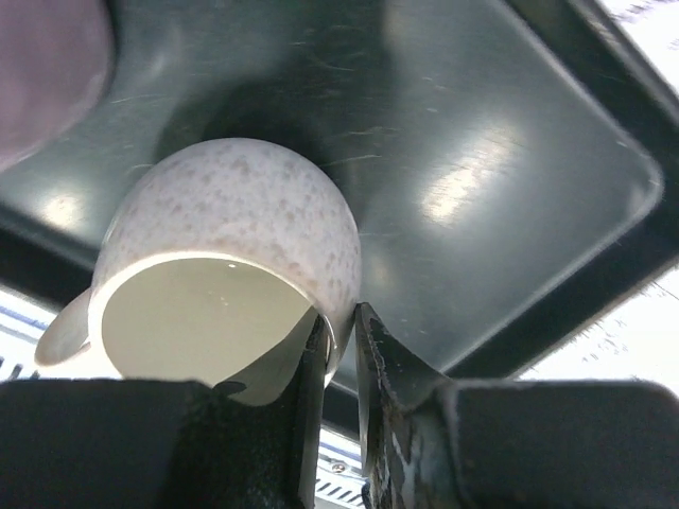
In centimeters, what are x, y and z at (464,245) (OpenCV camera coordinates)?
(6.2, -0.7, 21.3)

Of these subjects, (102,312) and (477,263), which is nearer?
(102,312)

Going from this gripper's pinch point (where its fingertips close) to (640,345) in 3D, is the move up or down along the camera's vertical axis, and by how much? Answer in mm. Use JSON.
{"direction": "down", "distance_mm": 35}

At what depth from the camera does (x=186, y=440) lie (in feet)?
0.101

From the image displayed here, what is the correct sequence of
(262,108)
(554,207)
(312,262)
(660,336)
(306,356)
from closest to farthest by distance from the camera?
(306,356) → (312,262) → (262,108) → (554,207) → (660,336)

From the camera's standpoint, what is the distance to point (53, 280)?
20.8 centimetres

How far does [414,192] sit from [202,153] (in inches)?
4.00

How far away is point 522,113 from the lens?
17.6 cm

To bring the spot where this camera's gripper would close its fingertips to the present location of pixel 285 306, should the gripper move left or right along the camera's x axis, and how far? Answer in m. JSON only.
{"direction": "left", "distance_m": 0.025}

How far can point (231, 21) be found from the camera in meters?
0.156

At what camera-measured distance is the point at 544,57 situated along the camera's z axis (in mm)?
163

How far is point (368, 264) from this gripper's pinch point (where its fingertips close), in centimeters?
7.4

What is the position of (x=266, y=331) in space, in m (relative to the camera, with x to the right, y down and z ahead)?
(-0.034, 0.032, 0.183)

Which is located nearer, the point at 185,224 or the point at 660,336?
the point at 185,224

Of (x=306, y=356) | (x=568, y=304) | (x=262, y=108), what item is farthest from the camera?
(x=568, y=304)

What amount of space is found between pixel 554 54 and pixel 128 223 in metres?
0.167

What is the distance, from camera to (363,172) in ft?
0.625

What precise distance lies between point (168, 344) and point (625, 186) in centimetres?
21.6

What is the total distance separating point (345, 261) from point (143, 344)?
8.2cm

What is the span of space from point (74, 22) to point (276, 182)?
8.1cm

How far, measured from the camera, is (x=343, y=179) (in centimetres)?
19.2

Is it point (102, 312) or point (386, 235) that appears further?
point (386, 235)

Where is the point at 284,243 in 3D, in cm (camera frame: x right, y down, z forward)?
(-1.7, -0.5, 11.8)

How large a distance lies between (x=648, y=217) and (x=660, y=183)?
0.058 feet

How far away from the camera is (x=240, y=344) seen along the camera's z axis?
17.8 cm

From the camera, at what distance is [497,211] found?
0.202 meters

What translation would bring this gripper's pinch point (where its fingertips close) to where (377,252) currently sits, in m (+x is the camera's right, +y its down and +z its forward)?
(0.018, -0.022, 0.066)
